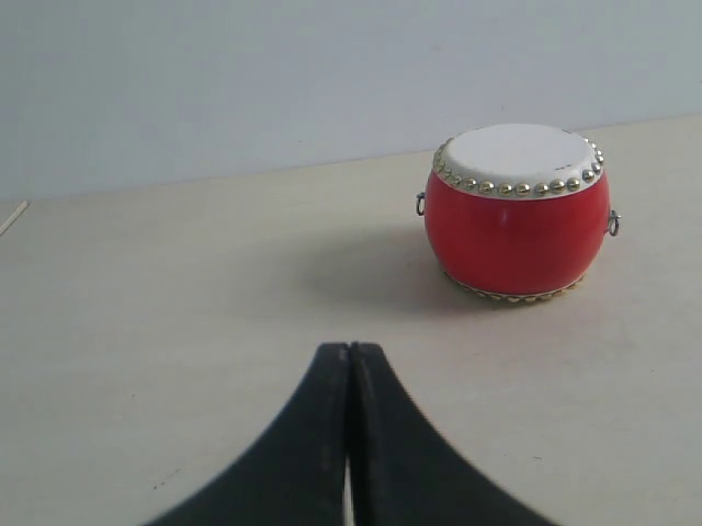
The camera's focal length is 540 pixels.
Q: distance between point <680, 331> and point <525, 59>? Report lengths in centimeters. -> 38 centimeters
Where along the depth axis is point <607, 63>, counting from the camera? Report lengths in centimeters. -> 64 centimeters
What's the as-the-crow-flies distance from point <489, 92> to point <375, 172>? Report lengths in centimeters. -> 17 centimeters
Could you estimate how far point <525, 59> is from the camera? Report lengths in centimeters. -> 64 centimeters
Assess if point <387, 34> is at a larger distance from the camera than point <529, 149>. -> Yes
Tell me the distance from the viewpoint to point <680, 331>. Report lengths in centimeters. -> 38 centimeters
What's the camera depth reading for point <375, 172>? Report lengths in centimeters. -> 65 centimeters
